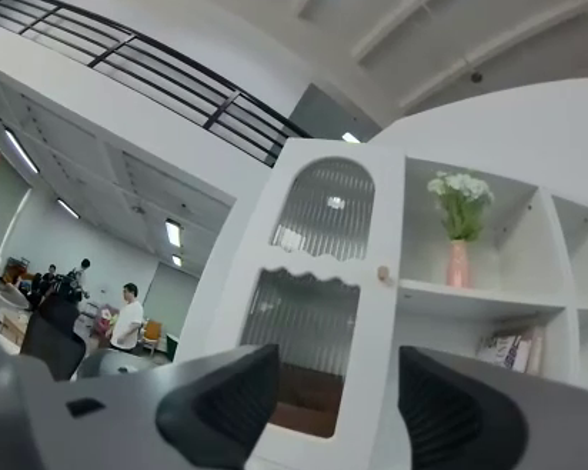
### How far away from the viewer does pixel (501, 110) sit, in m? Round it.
Approx. 0.89 m

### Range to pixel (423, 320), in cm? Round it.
Approx. 48 cm

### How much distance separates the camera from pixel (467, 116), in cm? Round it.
Approx. 115 cm

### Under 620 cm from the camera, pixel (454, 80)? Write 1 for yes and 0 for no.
1

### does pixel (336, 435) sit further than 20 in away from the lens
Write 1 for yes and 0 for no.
0

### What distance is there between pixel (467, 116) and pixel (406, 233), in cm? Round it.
Approx. 140 cm

